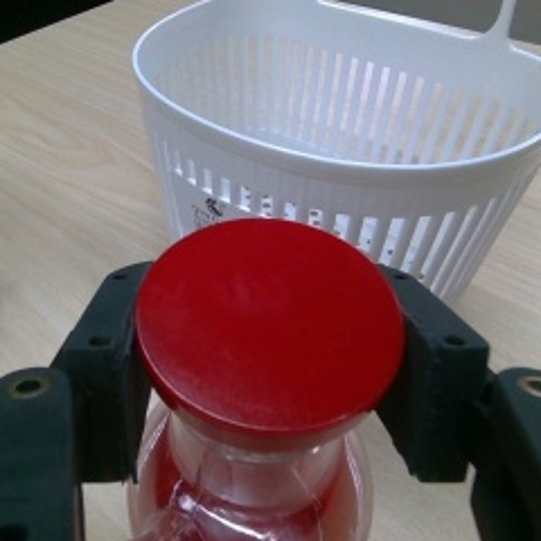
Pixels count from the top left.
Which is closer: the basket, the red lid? the red lid
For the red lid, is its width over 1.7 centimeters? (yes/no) yes
